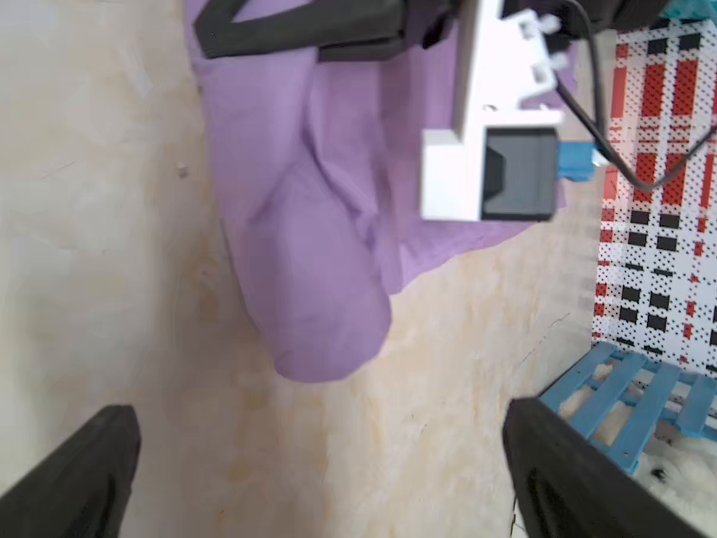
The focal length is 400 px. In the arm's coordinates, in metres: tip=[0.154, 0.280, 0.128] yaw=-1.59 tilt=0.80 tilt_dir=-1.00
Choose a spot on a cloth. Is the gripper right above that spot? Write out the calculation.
Cloth: at (295, 209)
Going straight down, the gripper lands at: (152, 314)
Error right in the picture ≈ 0.040 m
Error up in the picture ≈ 0.048 m
Picture right, in the arm's axes = (cos(yaw), sin(yaw)) = (cos(-1.59), sin(-1.59)) = (-0.019, -1.000)
Picture up, in the arm's axes = (-sin(yaw), cos(yaw)) = (1.000, -0.019)
Move = error right × picture right + error up × picture up = 0.040 × (-0.019, -1.000) + 0.048 × (1.000, -0.019) = (0.047, -0.041) m
Target = tip + move = (0.154, 0.280) + (0.047, -0.041) = (0.201, 0.239) m
Distance to move = √(0.047² + (-0.041)²) = 0.062 m
Lined up (within 0.02 m)? 0.062 ≥ 0.02, so no
